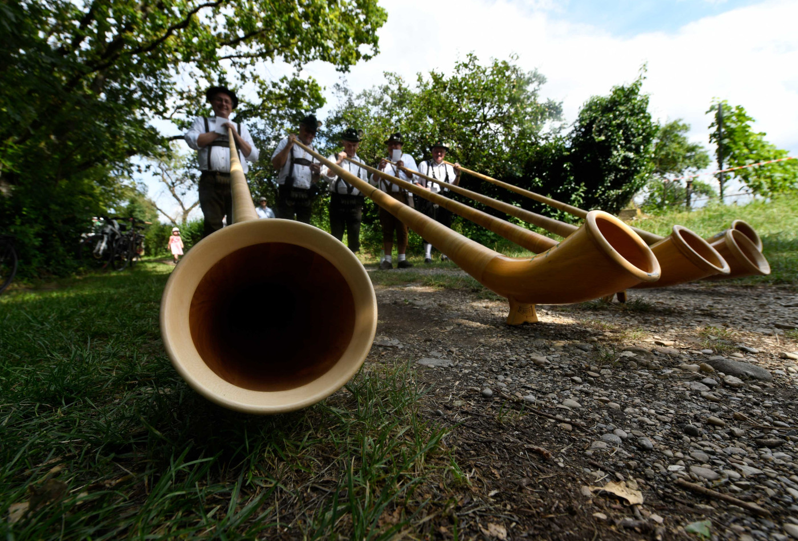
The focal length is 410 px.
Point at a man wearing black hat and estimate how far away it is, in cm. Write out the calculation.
Location: (219, 156)
Opposite edges: (209, 234), (222, 86)
Size in the image = sqrt((222 - 209)**2 + (234 - 86)**2) = 149 px
Real size ~ 142.3 cm
Depth = focal length * real size / size in the image = 410 * 142.3 / 149 = 391.6 cm
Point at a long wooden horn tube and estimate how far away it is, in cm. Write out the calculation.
Location: (544, 271)
Opposite edges: (297, 143), (658, 277)
Size in the image = sqrt((658 - 297)**2 + (277 - 143)**2) = 385 px
Real size ~ 127.6 cm
Depth = focal length * real size / size in the image = 410 * 127.6 / 385 = 135.9 cm
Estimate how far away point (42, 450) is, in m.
1.198
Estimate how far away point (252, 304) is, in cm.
162.6
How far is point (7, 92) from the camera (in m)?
3.429
